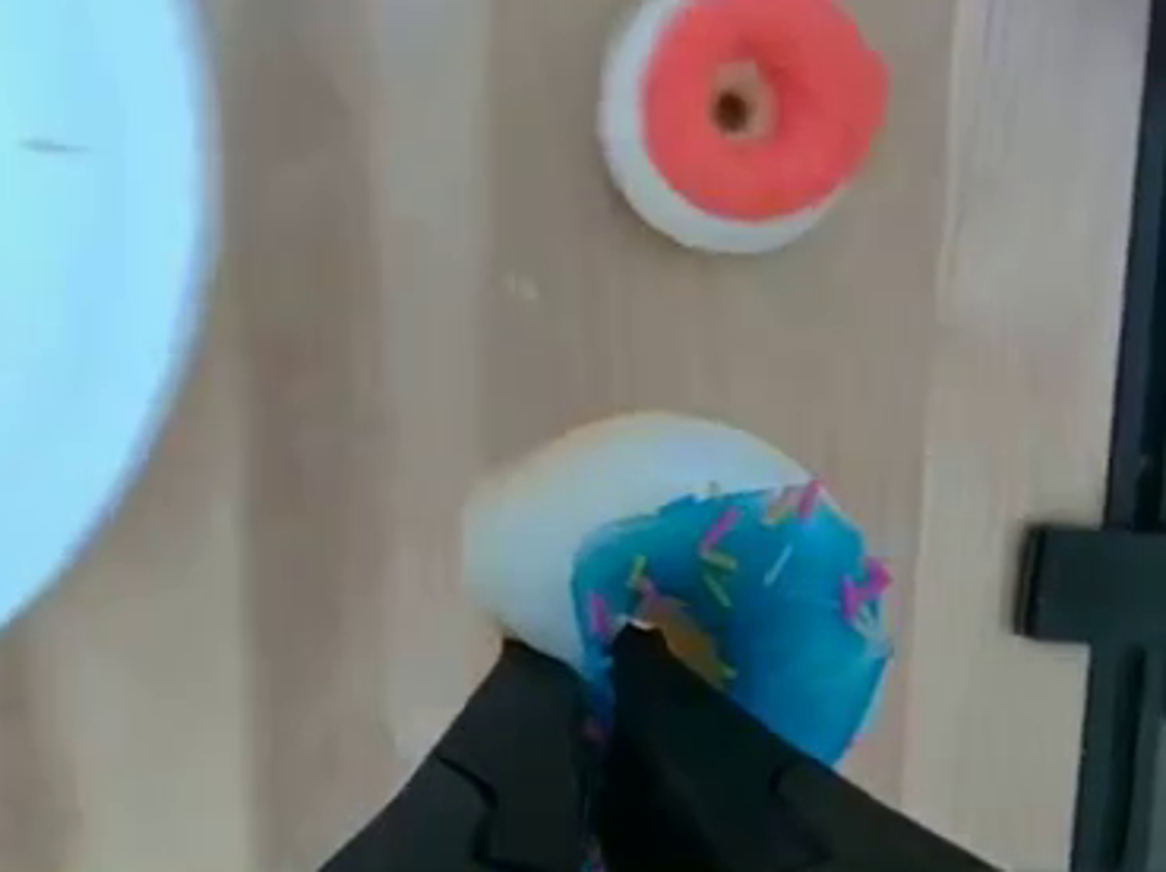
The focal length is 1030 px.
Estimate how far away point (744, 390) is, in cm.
23.6
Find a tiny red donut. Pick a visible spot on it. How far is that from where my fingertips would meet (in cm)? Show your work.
Where the fingertips would meet: at (567, 657), depth ≈ 11.0 cm
Tiny red donut: at (763, 86), depth ≈ 21.5 cm
Forward = object depth − fingertip depth = 21.5 − 11.0 = 10.5 cm
Right of the fingertips ≈ 5.1 cm
Down from the fingertips ≈ -10.2 cm
Straight-line distance = √(forward² + right² + down²) = √(10.5² + 5.1² + (-10.2)²) = 15.5 cm
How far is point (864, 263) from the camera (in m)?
0.24
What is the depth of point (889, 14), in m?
0.23
